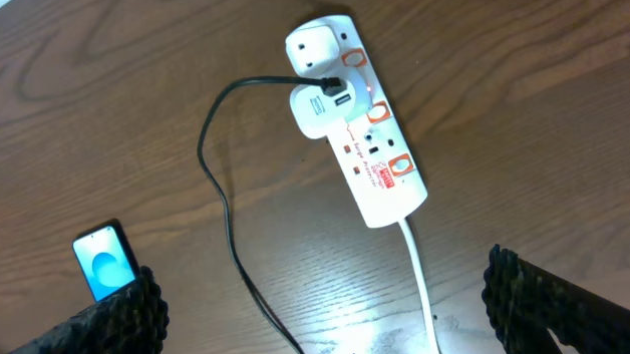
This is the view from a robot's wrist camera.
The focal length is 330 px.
1. Of the two, point x=100, y=326 and point x=568, y=278, which is closest to the camera? Answer in JSON.
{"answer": "point x=100, y=326"}
2. Find the depth of point x=514, y=148. Answer in mm. Answer in JSON.
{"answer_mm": 308}
3. Estimate the distance that separates point x=538, y=83 and point x=568, y=278. Answer in mm. Answer in JSON.
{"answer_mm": 187}
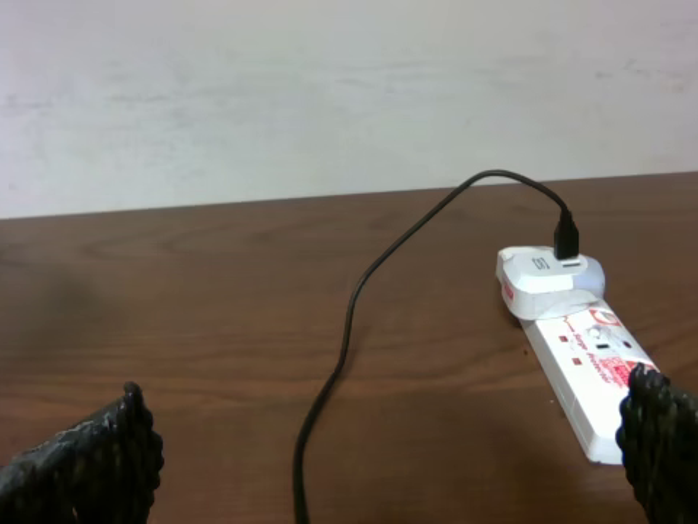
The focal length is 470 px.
4. Of the two, point x=22, y=504 and point x=138, y=194, which is closest to the camera? Answer in JSON.
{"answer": "point x=22, y=504"}
5. Find the depth of point x=307, y=290. Answer in mm. Answer in JSON.
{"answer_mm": 437}
6. Estimate the distance that separates point x=138, y=194 and point x=307, y=290. Answer in mm. Answer in JSON.
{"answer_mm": 321}
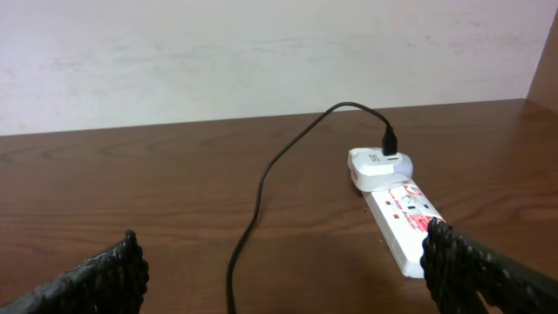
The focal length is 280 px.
7. Of the two, point x=98, y=206 and point x=371, y=248, which is closest to the camera? Answer in JSON.
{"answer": "point x=371, y=248"}
8. Find the depth of point x=211, y=232. Answer in mm. Answer in JSON.
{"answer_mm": 333}
9. Estimate the distance that separates point x=166, y=262 and point x=249, y=230. Answer in mm. Answer in JSON.
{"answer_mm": 95}
